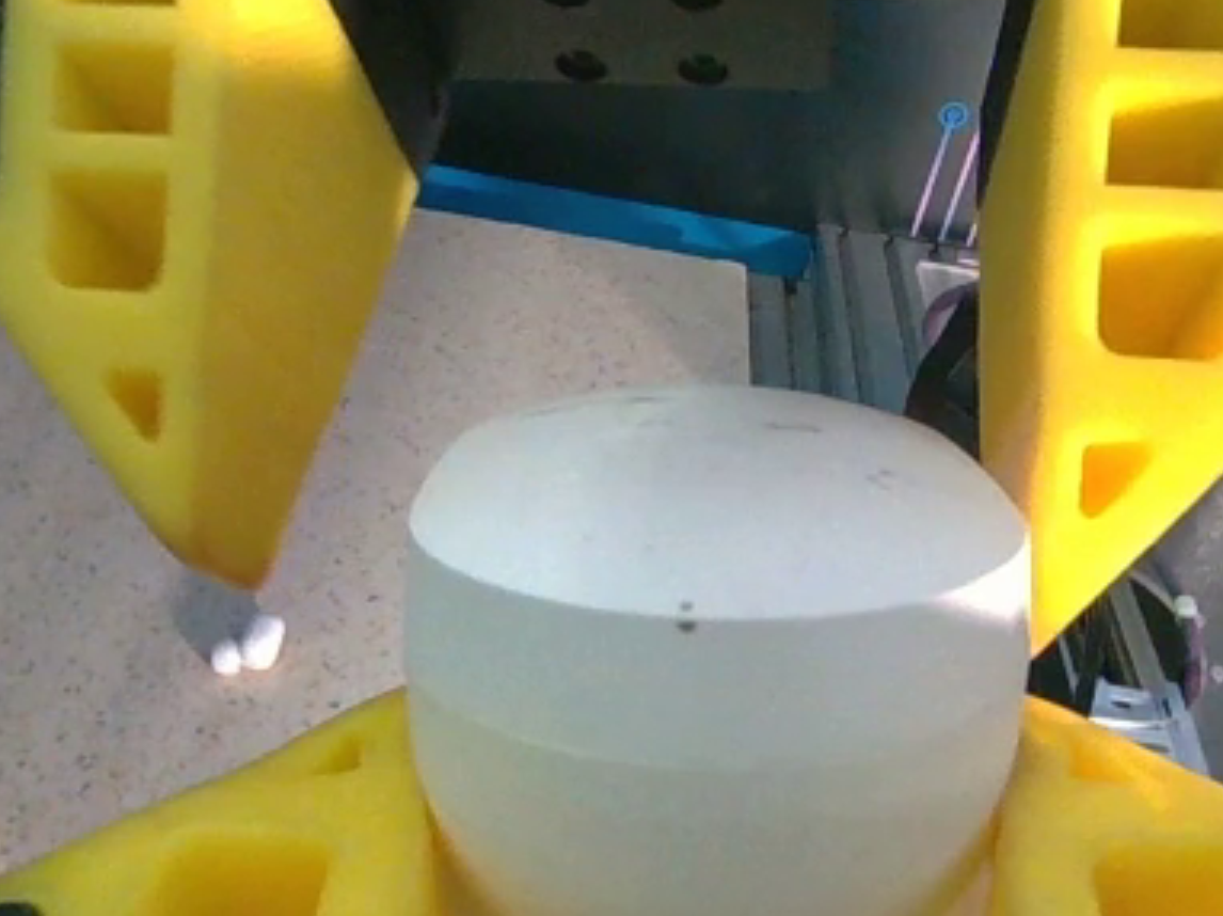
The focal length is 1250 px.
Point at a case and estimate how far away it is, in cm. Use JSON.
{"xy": [718, 683], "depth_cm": 6.3}
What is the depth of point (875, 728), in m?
0.065
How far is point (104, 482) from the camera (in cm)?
49.6
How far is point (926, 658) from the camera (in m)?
0.067
